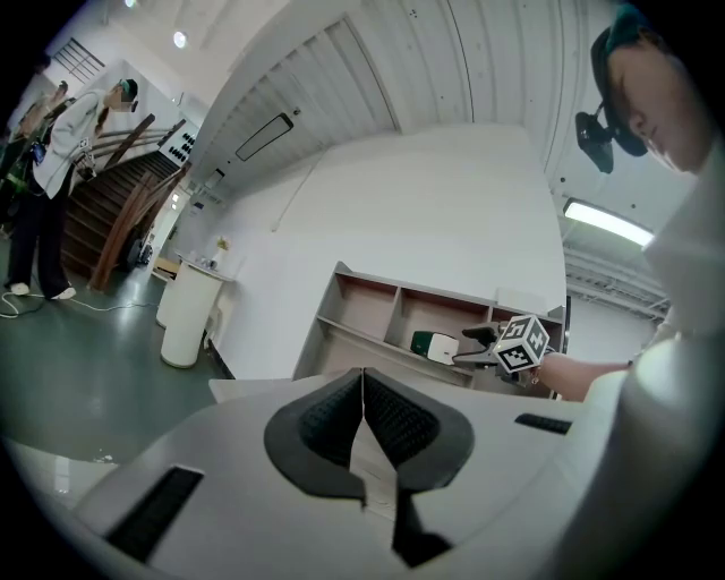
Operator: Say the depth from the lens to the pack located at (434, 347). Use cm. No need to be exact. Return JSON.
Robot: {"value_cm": 43}
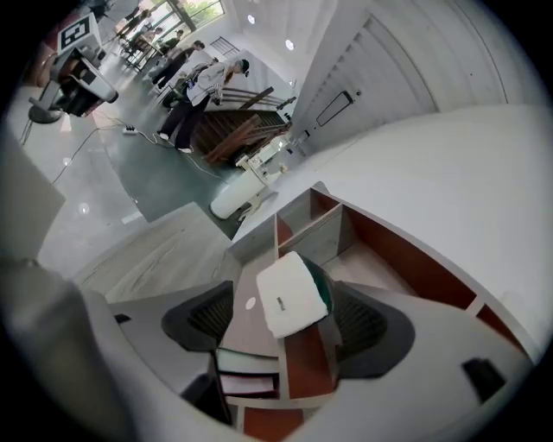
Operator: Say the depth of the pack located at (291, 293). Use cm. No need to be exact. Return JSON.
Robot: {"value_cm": 13}
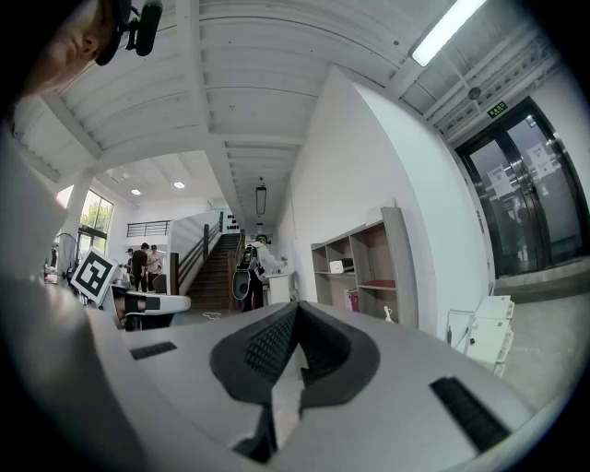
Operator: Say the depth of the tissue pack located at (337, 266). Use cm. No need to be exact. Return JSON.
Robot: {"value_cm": 79}
